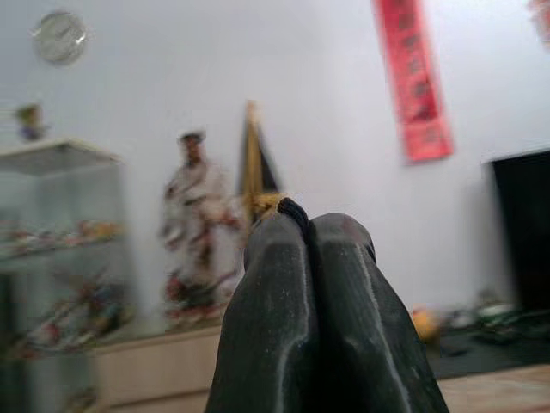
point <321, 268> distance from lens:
7.1 cm
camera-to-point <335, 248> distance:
7.3 cm
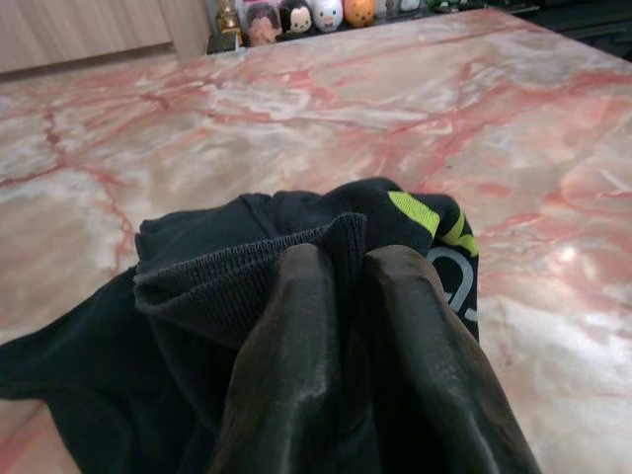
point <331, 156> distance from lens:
38.2 cm
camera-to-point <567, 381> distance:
19.4 cm
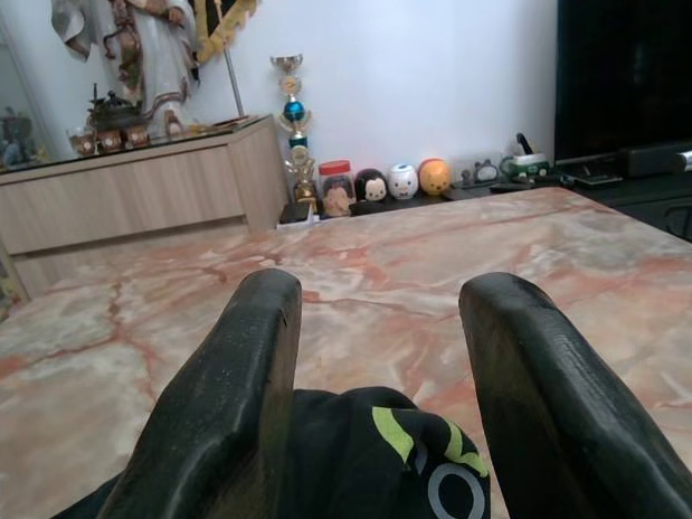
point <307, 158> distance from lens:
137.6 cm
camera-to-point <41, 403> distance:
41.9 cm
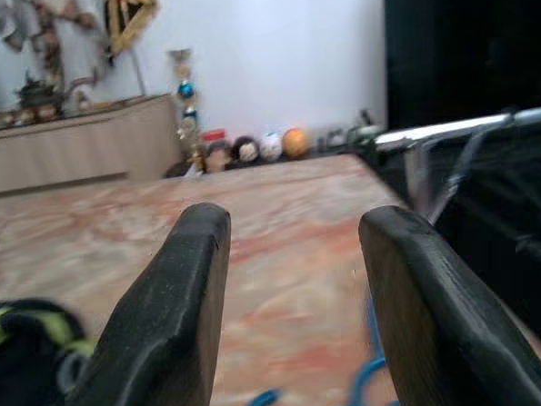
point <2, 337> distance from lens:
24.7 cm
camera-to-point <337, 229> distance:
50.3 cm
